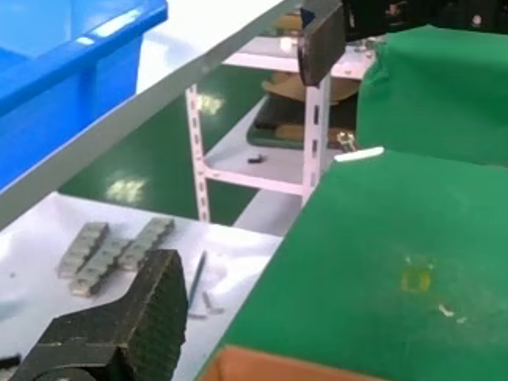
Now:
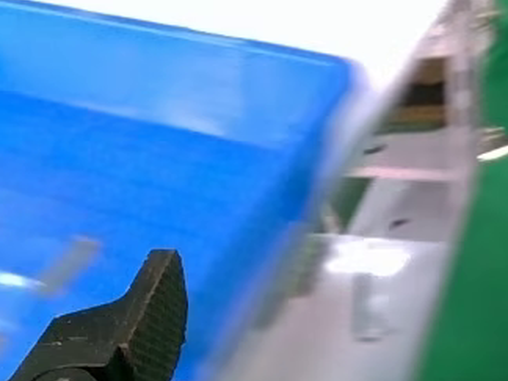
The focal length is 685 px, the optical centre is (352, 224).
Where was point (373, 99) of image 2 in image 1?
[201, 53]
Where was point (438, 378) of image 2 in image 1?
[240, 341]
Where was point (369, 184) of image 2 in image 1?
[251, 197]
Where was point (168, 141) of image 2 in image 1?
out of view
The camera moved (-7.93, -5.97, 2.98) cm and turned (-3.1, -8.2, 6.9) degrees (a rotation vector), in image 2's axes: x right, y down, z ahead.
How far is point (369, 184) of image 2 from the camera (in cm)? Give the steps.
Match in image 1: (251, 197)
Lens distortion: small
Corrected for the turn = (251, 197) rotated by (3.1, 8.2, -6.9) degrees = (345, 167)
Disparity in x = 345 - 369 = -24 px
Pixels from centre = 345 - 352 = -7 px
Depth = (focal length * move right - pixels from centre * move ahead) / disparity = (685 * (-7.93) - (-7) * 2.98) / (-24) = (-5432.05 - (-20.86)) / (-24) = -5411.19 / (-24) = 225.5 cm
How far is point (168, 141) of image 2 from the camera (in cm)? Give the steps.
Match in image 1: out of view, so can't triangulate
Depth: about 45.9 cm
